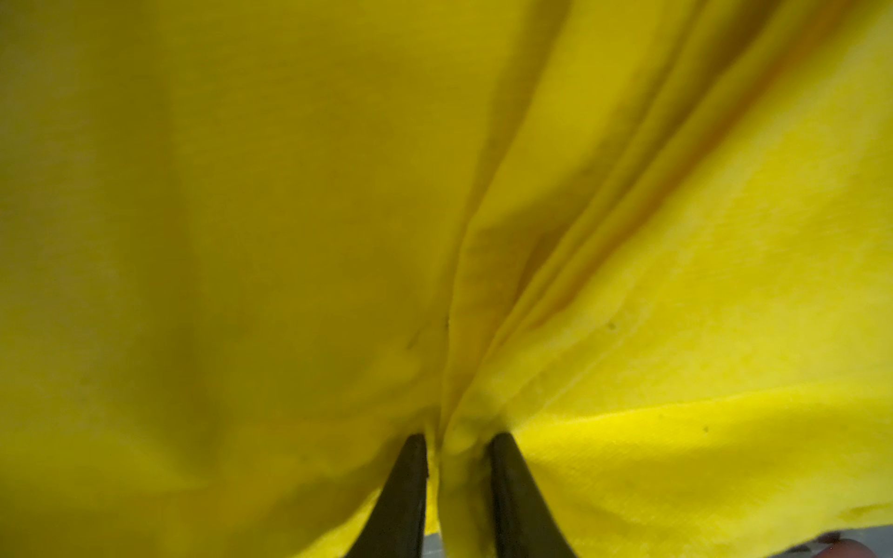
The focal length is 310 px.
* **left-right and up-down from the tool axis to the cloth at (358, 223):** 2.2 cm to the left and 6.4 cm up
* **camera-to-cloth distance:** 7.5 cm
